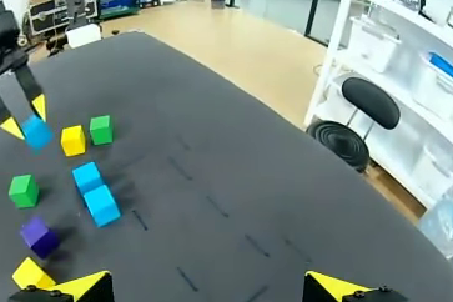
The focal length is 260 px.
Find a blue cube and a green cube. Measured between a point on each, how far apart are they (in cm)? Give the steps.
Blue cube: pixel (100, 201), depth ~ 26.8 cm
Green cube: pixel (25, 189), depth ~ 26.5 cm
Gap across the image ~ 11.2 cm
Depth gap = 26.8 - 26.5 = 0.3 cm
Total distance = sqrt(gap across the image**2 + depth gap**2) = sqrt(11.2**2 + 0.3**2) = 11.2 cm
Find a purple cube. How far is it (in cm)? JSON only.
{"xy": [36, 235], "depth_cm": 23.0}
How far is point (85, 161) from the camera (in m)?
0.34
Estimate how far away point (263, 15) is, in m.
3.40
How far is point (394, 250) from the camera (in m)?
0.29
